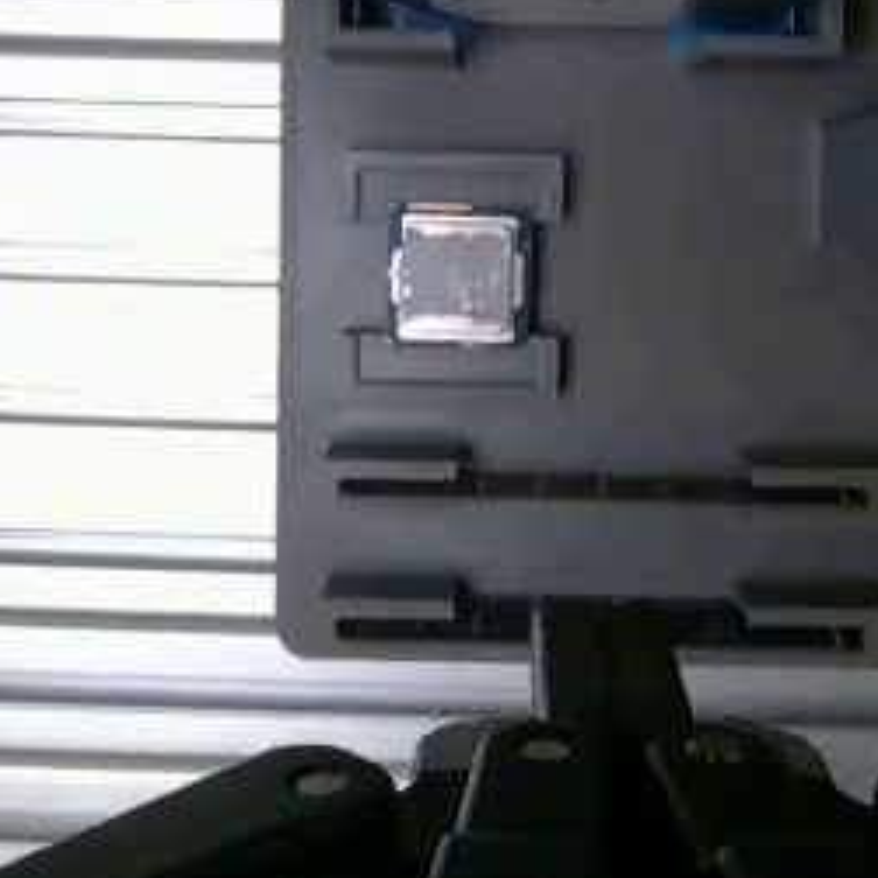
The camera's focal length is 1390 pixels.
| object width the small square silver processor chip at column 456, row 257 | 3.5 cm |
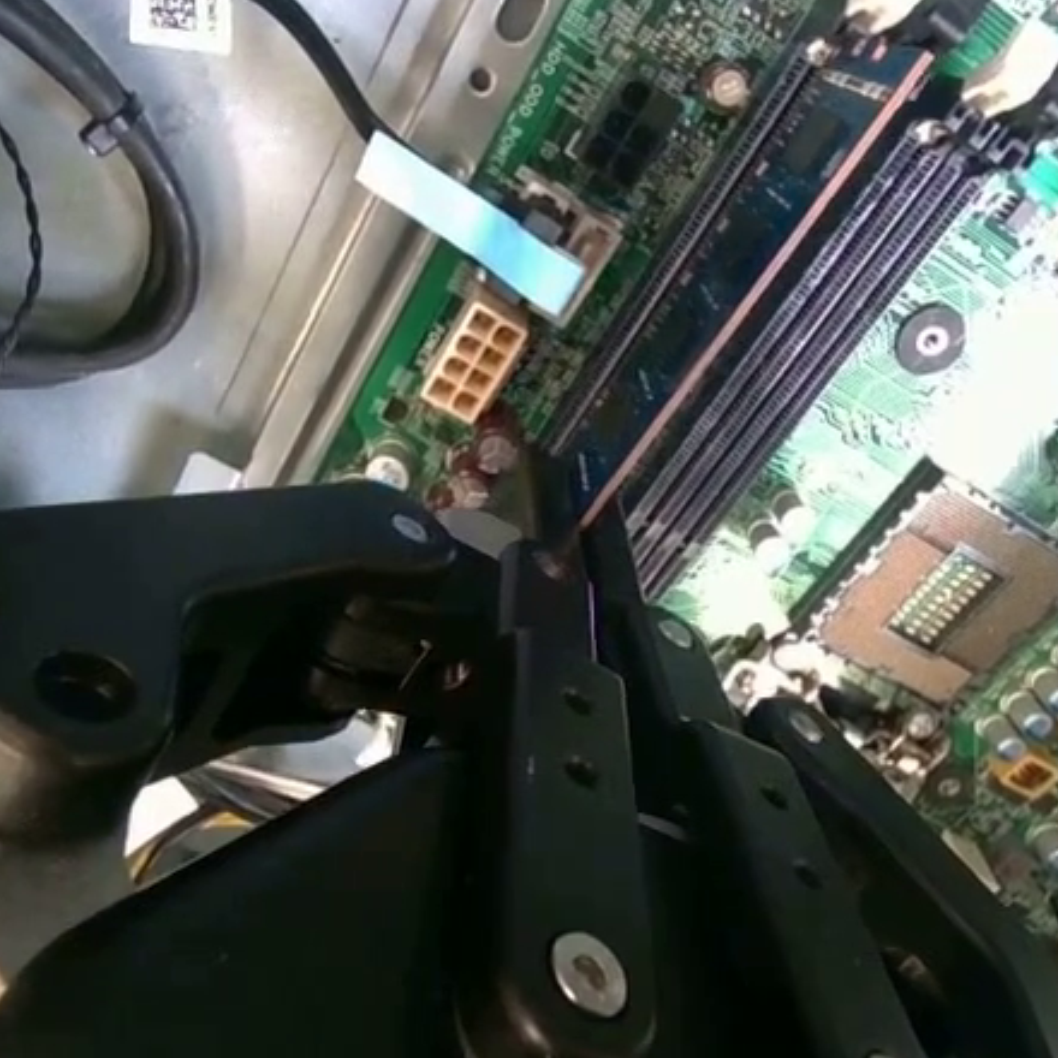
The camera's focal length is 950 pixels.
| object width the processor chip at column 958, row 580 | 3.9 cm |
